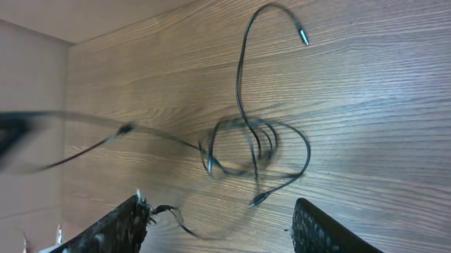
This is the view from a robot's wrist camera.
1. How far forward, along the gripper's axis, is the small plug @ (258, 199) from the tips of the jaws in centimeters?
27.4 centimeters
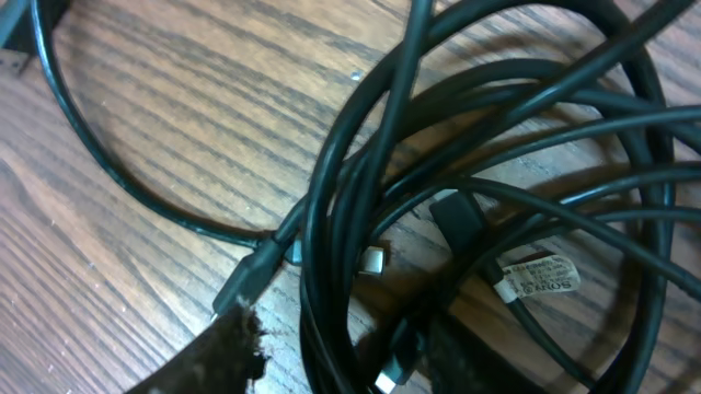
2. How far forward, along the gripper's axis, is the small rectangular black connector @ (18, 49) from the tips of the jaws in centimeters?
7.7 centimeters
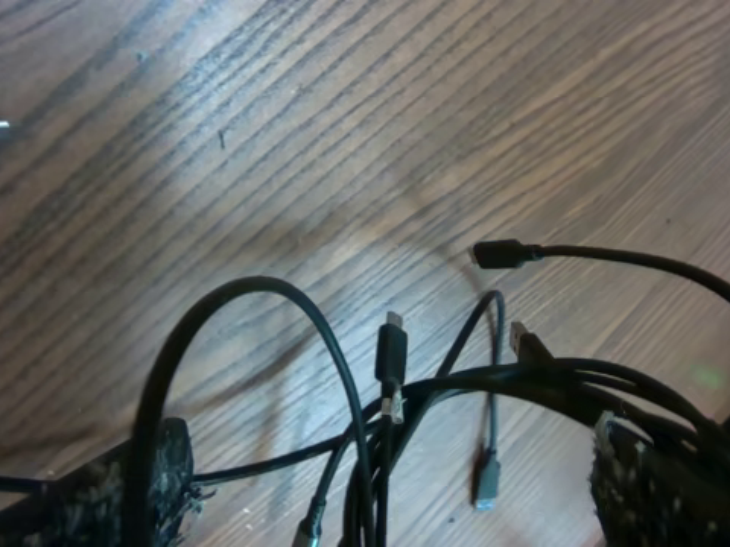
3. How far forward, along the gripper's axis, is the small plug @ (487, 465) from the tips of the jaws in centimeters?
15.4 centimeters
